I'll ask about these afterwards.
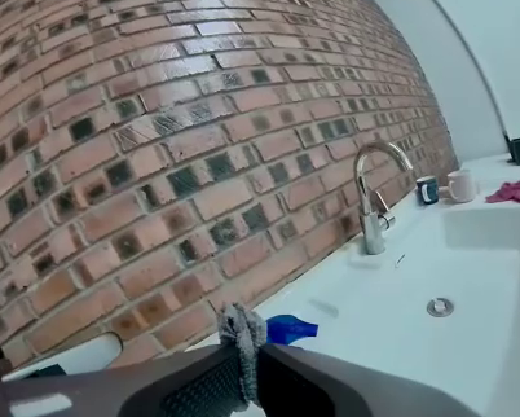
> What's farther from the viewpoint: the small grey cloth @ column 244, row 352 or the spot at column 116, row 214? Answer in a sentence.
Of the small grey cloth @ column 244, row 352 and the spot at column 116, row 214, the one with the larger depth is the spot at column 116, row 214.
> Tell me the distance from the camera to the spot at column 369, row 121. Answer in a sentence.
From where the picture was taken, the spot at column 369, row 121 is about 60.8 cm away.
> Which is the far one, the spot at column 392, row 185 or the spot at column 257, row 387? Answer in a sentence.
Ranking the spot at column 392, row 185 and the spot at column 257, row 387 by depth, the farther comes out as the spot at column 392, row 185.
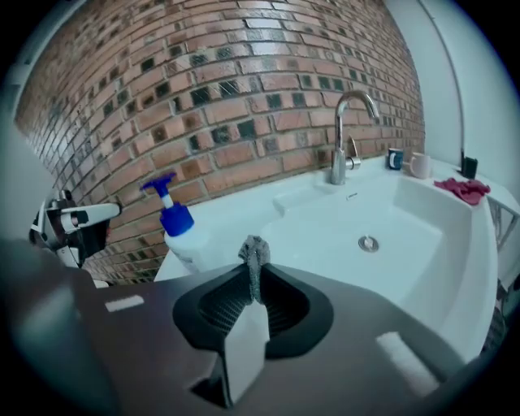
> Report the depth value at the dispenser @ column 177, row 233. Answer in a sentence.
The dispenser @ column 177, row 233 appears at a camera distance of 10.2 cm.
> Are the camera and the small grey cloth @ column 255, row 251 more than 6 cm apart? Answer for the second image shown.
Yes
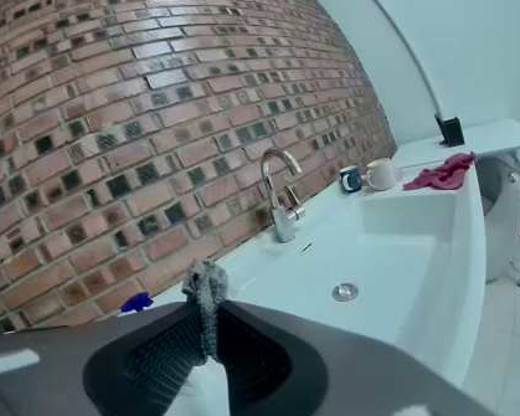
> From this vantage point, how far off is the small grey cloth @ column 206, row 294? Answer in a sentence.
Seen from the camera, the small grey cloth @ column 206, row 294 lies at a depth of 9.9 cm.
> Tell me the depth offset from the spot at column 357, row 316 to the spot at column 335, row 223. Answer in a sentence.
Depth-wise, the spot at column 335, row 223 exceeds the spot at column 357, row 316 by 18.4 cm.
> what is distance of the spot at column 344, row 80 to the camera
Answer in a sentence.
In camera coordinates, the spot at column 344, row 80 has a depth of 95.3 cm.
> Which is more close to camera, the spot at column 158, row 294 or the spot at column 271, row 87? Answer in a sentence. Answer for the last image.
Of the two, the spot at column 158, row 294 and the spot at column 271, row 87, the one nearest the camera is the spot at column 158, row 294.
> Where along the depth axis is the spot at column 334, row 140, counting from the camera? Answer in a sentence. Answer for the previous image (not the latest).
Relative to the camera, the spot at column 334, row 140 sits at a depth of 36.2 cm.
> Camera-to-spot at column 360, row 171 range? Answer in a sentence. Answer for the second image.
The estimated depth of the spot at column 360, row 171 from the camera is 38.4 cm.
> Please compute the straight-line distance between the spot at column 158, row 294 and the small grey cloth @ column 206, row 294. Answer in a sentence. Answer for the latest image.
Going straight from the spot at column 158, row 294 to the small grey cloth @ column 206, row 294 covers 41.3 cm.
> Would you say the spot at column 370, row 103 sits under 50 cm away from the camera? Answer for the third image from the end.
No
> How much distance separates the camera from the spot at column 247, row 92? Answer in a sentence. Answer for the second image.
The spot at column 247, row 92 lies at roughly 26.4 cm from the camera.
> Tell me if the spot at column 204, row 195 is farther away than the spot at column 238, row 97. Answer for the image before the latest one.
Yes
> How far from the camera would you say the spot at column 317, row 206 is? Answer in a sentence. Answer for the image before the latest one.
The spot at column 317, row 206 has a depth from the camera of 30.5 cm.
